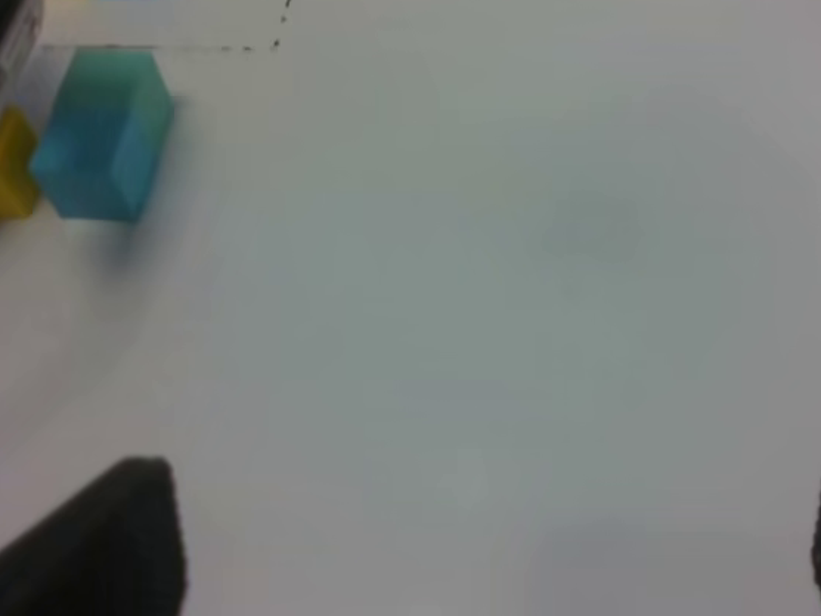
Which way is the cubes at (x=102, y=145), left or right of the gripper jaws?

left

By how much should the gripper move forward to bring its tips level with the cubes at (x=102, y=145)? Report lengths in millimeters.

around 317 mm

